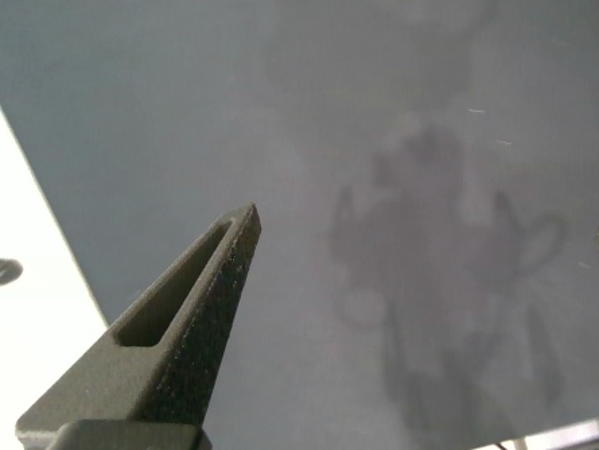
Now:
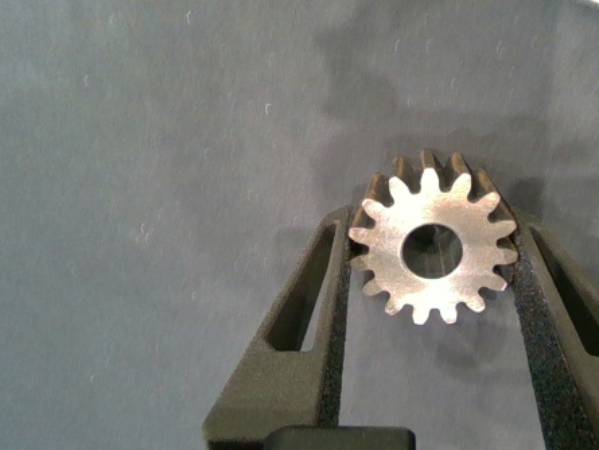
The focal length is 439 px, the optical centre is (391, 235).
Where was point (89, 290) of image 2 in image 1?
[512, 57]
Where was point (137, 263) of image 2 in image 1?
[546, 52]
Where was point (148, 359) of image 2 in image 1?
[514, 107]
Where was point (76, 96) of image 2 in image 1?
out of view
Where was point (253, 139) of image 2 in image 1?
out of view
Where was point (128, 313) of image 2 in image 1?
[523, 77]
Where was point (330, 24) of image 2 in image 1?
out of view
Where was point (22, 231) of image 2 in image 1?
[502, 15]
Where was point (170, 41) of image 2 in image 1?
out of view
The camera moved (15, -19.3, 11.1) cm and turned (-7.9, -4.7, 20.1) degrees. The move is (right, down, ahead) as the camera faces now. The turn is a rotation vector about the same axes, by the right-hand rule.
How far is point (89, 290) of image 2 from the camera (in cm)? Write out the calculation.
In image 1: (512, 57)
Lens distortion: small
Without the rotation = (512, 57) rotated by (7.9, 4.7, -20.1) degrees = (475, -63)
Parallax in x = 475 - 89 = 386 px
Pixels from centre = 475 - 391 = 84 px
Depth = (focal length * move right - pixels from centre * move ahead) / parallax = (439 * 15 - 84 * 11.1) / 386 = (6585 - 932.4) / 386 = 5652.6 / 386 = 14.6 cm
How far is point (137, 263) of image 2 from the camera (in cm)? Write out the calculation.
In image 1: (546, 52)
Lens distortion: small
Without the rotation = (546, 52) rotated by (7.9, 4.7, -20.1) degrees = (509, -84)
Parallax in x = 509 - 137 = 372 px
Pixels from centre = 509 - 391 = 118 px
Depth = (focal length * move right - pixels from centre * move ahead) / parallax = (439 * 15 - 118 * 11.1) / 372 = (6585 - 1309.8) / 372 = 5275.2 / 372 = 14.2 cm
